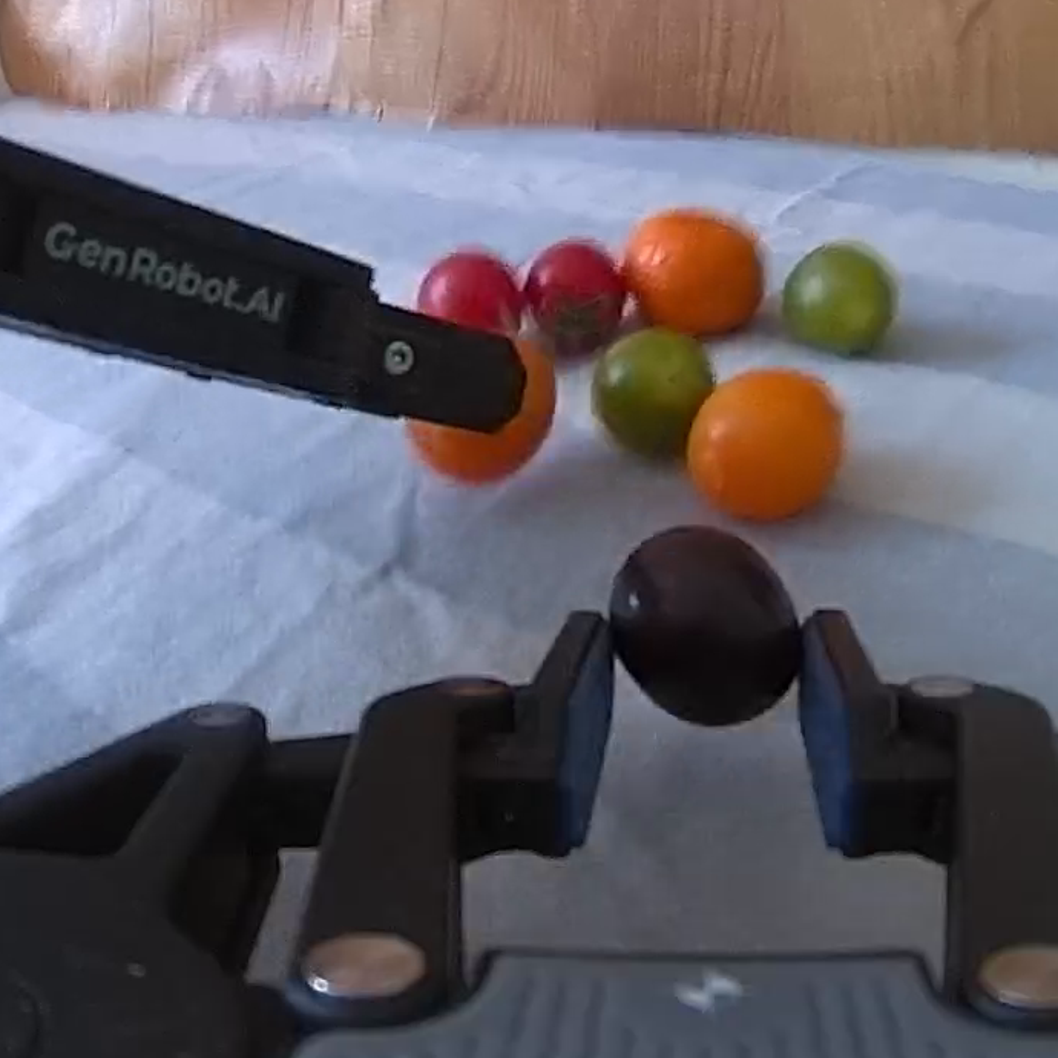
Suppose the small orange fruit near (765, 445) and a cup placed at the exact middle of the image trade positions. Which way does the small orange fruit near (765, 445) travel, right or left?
Left.

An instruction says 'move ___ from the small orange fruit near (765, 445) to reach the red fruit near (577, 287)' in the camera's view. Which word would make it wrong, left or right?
Right.

